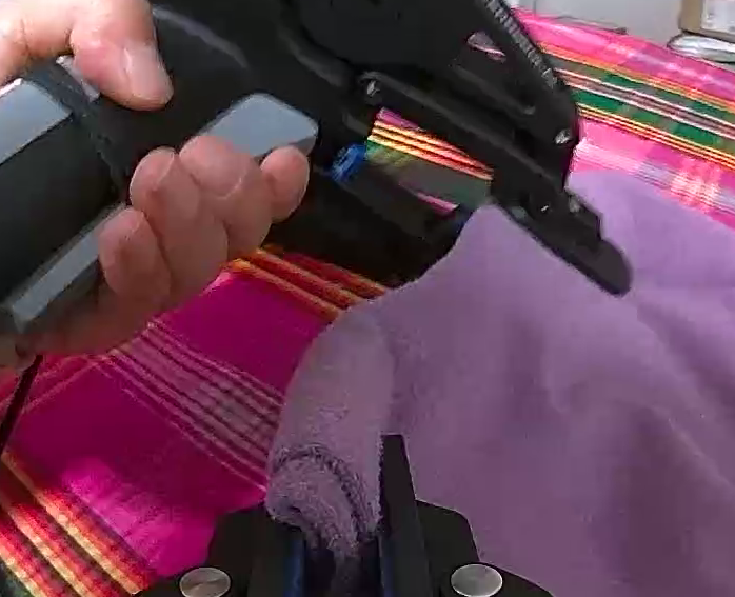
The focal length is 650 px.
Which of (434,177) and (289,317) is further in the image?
(434,177)

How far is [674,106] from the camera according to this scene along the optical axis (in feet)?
1.534

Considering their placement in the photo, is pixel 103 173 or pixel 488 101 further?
pixel 488 101

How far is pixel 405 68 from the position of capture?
15.8 cm

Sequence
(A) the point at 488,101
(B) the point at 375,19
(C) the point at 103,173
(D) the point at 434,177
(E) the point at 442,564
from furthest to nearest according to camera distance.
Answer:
(D) the point at 434,177 → (A) the point at 488,101 → (B) the point at 375,19 → (C) the point at 103,173 → (E) the point at 442,564

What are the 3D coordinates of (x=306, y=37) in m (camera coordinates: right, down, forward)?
(-0.014, -0.063, 0.148)

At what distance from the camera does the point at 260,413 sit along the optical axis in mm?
211

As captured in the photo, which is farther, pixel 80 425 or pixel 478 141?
pixel 80 425

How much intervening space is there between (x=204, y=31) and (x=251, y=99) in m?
0.021

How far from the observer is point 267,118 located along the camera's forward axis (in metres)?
0.146

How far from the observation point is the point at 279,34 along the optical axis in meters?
0.143

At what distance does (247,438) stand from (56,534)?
0.068m

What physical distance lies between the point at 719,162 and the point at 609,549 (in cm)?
33.7

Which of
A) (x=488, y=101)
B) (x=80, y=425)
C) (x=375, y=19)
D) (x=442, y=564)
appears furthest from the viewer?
(x=80, y=425)

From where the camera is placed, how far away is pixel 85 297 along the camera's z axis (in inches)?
4.75

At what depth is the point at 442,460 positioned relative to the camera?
0.159 metres

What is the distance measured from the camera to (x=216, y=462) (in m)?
0.194

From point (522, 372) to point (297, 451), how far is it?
0.092 meters

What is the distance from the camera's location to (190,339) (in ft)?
0.782

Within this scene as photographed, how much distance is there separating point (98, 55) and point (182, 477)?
0.125m

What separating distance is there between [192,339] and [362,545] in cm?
15.6

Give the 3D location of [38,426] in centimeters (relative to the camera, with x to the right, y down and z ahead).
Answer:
(-11.2, 4.4, 20.0)

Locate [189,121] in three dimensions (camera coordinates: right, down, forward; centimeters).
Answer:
(-3.8, -3.8, 13.3)
